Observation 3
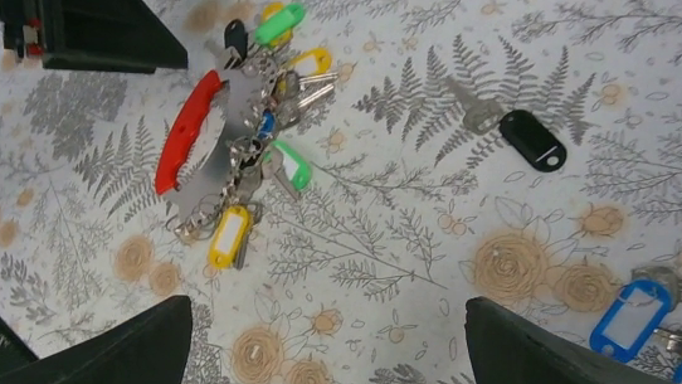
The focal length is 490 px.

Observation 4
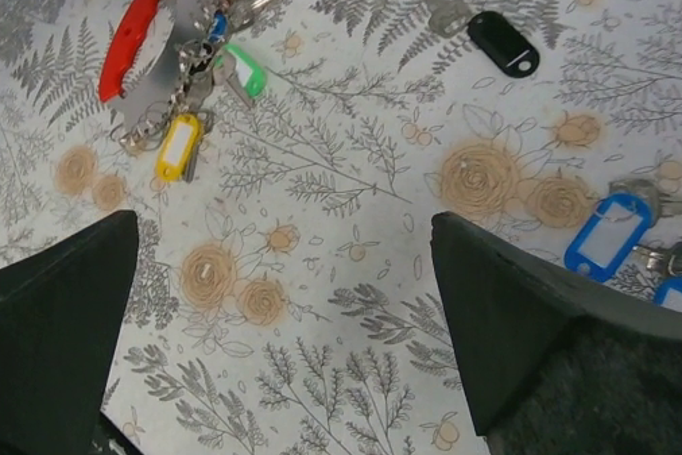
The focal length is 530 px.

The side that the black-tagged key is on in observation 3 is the right.
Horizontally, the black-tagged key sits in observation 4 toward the right.
